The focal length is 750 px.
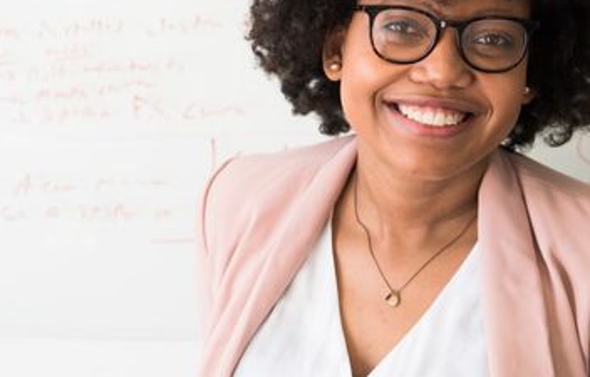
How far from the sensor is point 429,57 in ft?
2.52

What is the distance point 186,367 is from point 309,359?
0.69 metres

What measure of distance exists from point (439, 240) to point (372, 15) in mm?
283

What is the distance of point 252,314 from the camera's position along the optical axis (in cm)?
89

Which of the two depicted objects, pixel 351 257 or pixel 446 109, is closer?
pixel 446 109

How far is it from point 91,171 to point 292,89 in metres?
0.56

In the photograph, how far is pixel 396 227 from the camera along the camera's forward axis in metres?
0.91

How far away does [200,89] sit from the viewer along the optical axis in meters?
1.37

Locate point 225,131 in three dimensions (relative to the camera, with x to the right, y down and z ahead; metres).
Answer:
(-0.13, -0.11, 1.38)

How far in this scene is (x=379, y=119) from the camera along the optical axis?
32.3 inches

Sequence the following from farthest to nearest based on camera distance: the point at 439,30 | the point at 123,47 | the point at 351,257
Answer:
the point at 123,47
the point at 351,257
the point at 439,30

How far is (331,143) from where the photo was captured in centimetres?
106

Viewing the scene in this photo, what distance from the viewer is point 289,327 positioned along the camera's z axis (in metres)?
0.89

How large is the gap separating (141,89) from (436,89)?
0.74 m

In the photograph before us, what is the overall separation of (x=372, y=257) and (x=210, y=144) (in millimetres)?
559

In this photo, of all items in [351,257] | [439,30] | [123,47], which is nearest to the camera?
[439,30]

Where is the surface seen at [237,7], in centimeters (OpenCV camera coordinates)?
(-11, -33, 134)

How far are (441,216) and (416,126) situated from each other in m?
0.16

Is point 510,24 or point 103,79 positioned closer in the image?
point 510,24

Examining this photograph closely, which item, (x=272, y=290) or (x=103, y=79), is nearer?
(x=272, y=290)

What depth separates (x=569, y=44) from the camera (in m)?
0.86

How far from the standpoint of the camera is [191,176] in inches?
55.4

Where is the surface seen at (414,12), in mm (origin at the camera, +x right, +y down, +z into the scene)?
(123, -181, 776)
